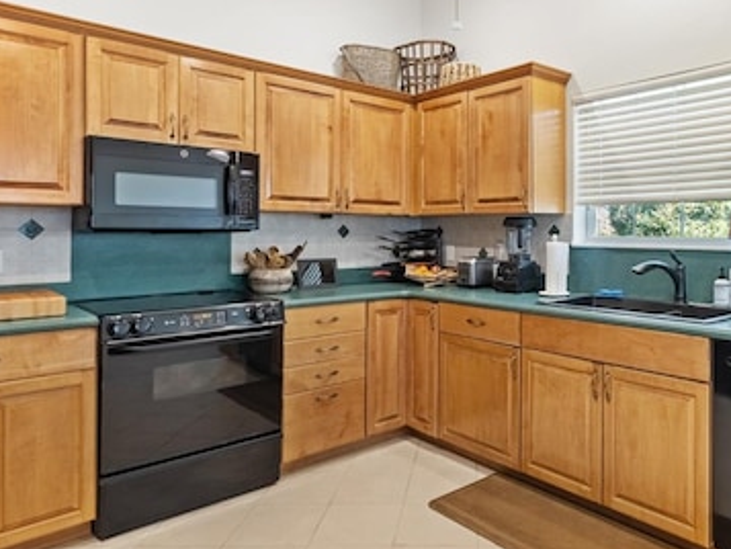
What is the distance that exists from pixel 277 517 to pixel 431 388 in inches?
42.2

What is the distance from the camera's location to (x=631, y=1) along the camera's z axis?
2.87 meters

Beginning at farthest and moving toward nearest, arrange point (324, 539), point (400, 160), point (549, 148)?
point (400, 160) > point (549, 148) > point (324, 539)

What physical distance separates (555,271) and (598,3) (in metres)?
1.56

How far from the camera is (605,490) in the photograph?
8.10 ft

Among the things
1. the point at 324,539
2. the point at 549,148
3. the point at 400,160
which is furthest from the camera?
the point at 400,160

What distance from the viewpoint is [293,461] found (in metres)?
3.25

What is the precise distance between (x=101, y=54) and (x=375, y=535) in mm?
2497

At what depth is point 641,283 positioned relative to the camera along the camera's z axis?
2.88 meters

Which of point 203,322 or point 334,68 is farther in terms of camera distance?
point 334,68

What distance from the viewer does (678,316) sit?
7.91 feet

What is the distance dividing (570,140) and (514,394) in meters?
1.53

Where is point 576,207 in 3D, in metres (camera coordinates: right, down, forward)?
(1.26, -0.40, 3.27)

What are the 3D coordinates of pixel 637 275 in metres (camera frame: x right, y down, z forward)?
(1.46, 0.01, 2.89)

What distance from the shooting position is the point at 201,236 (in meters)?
3.53

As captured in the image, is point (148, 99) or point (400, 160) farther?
point (400, 160)

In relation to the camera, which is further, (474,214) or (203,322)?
(474,214)

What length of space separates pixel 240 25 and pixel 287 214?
1180mm

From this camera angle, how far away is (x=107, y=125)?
295 centimetres

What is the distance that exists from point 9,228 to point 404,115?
2.24 m

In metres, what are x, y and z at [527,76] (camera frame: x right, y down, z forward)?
(0.92, -1.12, 3.11)

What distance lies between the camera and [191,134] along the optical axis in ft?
10.4

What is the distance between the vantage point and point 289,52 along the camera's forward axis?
3.85m
